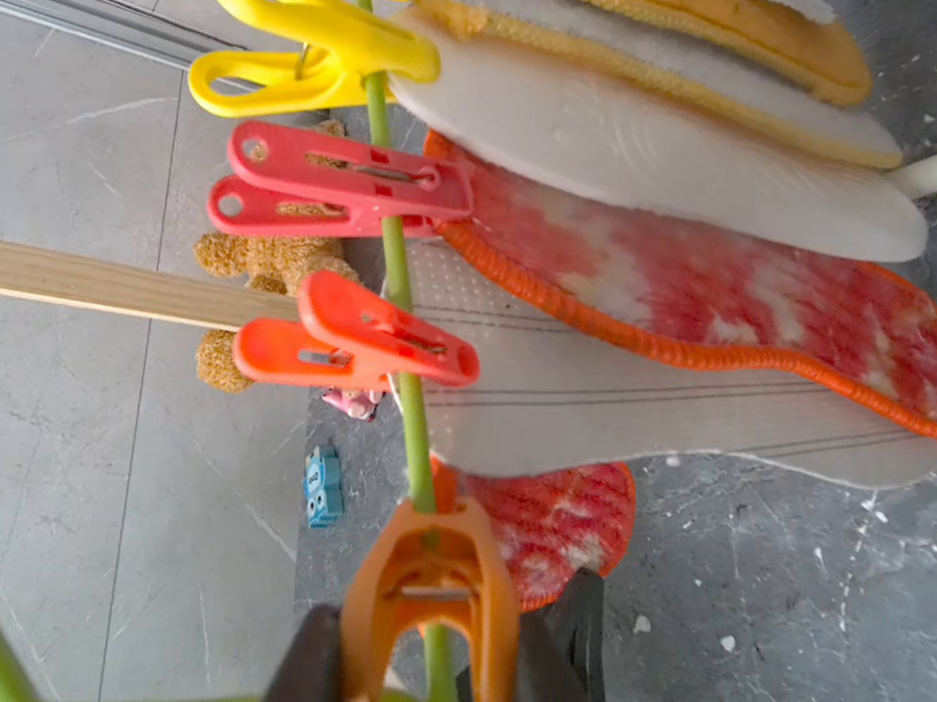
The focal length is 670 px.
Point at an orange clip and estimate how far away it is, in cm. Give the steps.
Pixel: (432, 574)
Opposite edges: (342, 609), (517, 612)
Size in the image = √((517 − 342)² + (612 − 609)²) = 175 px
True size ≈ 2.4 cm
Distance = focal length × true size ÷ size in the image = 670 × 2.4 ÷ 175 = 9.2 cm
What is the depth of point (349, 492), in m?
0.675
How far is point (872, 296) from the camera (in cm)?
25.4
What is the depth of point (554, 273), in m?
0.164
